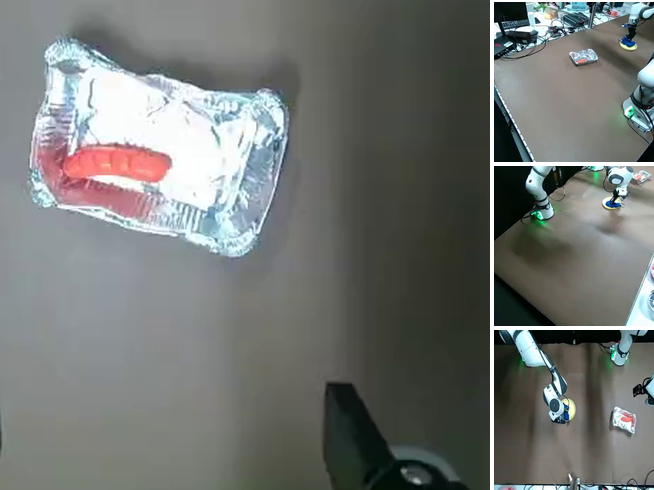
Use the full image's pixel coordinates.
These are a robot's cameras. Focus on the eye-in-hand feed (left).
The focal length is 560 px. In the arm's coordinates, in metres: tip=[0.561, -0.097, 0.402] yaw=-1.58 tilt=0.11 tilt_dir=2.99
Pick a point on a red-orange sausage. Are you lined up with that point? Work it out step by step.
Red-orange sausage: pixel (114, 162)
Where the gripper would land: (199, 168)
Error right in the image ≈ -0.080 m
Error up in the image ≈ 0.006 m
Image right, in the arm's axes = (cos(yaw), sin(yaw)) = (cos(-1.58), sin(-1.58)) = (-0.009, -1.000)
Image up, in the arm's axes = (-sin(yaw), cos(yaw)) = (1.000, -0.009)
Move = error right * image right + error up * image up = -0.080 * (-0.009, -1.000) + 0.006 * (1.000, -0.009) = (0.007, 0.080) m
Goal = tip + move = (0.561, -0.097) + (0.007, 0.080) = (0.568, -0.017) m
Distance to move = sqrt(0.007^2 + 0.080^2) = 0.080 m
Lined up (within 0.02 m)? 0.080 >= 0.02, so no
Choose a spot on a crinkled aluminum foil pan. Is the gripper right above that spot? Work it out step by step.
Crinkled aluminum foil pan: pixel (207, 197)
Where the gripper would land: (199, 168)
Error right in the image ≈ 0.008 m
Error up in the image ≈ -0.028 m
Image right, in the arm's axes = (cos(yaw), sin(yaw)) = (cos(-1.58), sin(-1.58)) = (-0.009, -1.000)
Image up, in the arm's axes = (-sin(yaw), cos(yaw)) = (1.000, -0.009)
Move = error right * image right + error up * image up = 0.008 * (-0.009, -1.000) + (-0.028) * (1.000, -0.009) = (-0.028, -0.008) m
Goal = tip + move = (0.561, -0.097) + (-0.028, -0.008) = (0.533, -0.105) m
Distance to move = sqrt((-0.028)^2 + (-0.008)^2) = 0.029 m
Lined up (within 0.02 m)? 0.029 >= 0.02, so no
